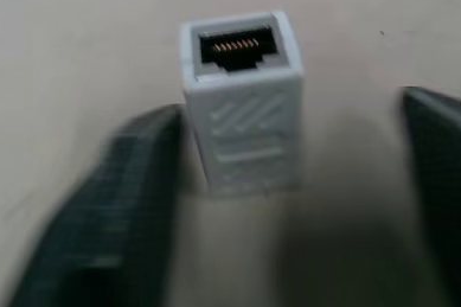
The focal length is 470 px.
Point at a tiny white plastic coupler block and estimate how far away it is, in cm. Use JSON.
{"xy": [241, 103], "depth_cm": 8.6}
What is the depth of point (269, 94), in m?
0.085
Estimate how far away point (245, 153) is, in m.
0.092
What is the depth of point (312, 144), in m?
0.106
